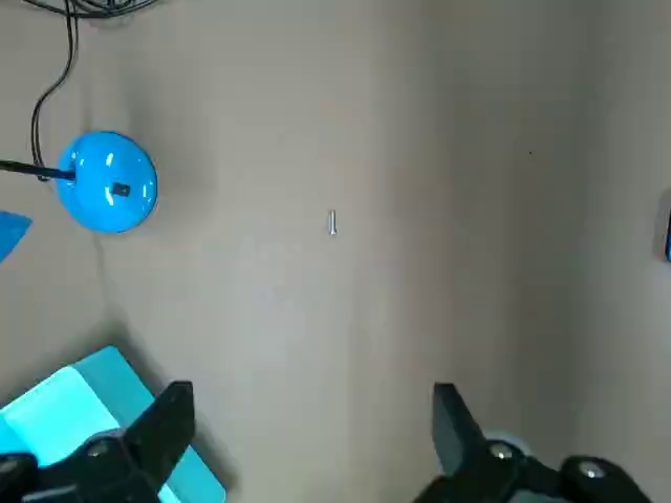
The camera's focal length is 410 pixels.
Are my finger tips less than 82 cm off from the long screw @ x=332, y=222? Write 1 for yes and 0 for no.
1

